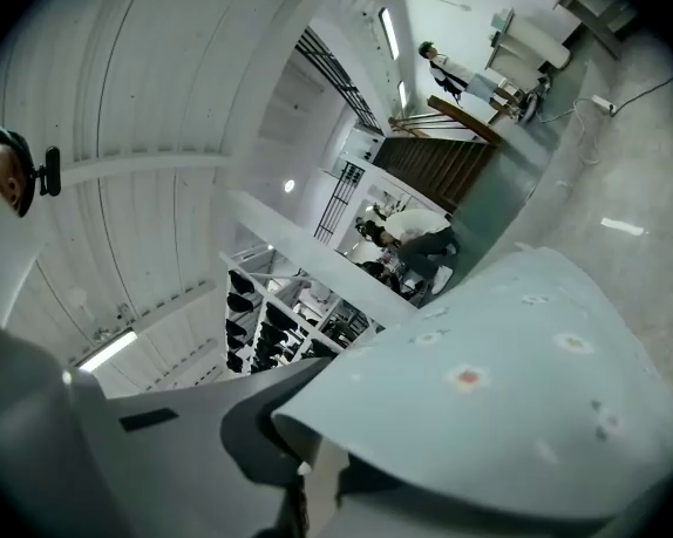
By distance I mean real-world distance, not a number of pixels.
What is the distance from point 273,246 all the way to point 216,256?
123.5cm

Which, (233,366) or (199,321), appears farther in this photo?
(199,321)

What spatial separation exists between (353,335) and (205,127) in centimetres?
351.5

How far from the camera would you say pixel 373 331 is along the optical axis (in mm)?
1437

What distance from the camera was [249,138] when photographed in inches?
57.51

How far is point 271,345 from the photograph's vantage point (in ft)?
4.72

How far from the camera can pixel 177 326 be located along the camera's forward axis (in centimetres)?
231.7

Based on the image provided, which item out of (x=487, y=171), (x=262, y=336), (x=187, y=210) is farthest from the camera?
(x=487, y=171)

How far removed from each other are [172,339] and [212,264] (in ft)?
5.44

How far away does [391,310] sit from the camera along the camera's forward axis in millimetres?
1434

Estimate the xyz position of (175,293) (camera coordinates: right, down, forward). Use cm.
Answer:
(-229.2, 34.2, 200.3)

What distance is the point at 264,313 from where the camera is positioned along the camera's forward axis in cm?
131.5

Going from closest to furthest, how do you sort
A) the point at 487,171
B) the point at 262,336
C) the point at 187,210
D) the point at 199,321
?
the point at 262,336 → the point at 187,210 → the point at 487,171 → the point at 199,321

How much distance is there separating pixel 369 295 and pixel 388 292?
18.1 cm

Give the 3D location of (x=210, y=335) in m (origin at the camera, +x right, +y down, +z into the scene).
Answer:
(-2.859, 1.512, 3.394)

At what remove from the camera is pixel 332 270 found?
4.924 ft

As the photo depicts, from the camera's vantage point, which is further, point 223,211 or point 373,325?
point 223,211

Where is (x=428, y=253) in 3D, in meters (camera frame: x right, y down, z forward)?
(0.792, -0.133, 1.439)

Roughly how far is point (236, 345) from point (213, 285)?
128.9 centimetres

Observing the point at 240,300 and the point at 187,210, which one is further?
the point at 187,210

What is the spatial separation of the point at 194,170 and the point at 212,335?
3.60 m

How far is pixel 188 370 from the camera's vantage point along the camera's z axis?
9.431ft

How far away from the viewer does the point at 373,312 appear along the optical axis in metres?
1.46
